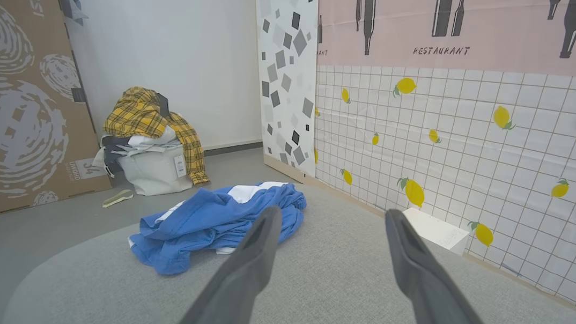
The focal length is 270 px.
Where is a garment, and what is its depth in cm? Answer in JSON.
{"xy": [210, 224], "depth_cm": 33.6}
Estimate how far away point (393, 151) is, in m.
0.981
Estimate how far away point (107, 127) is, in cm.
117.9
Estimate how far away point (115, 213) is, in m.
1.202
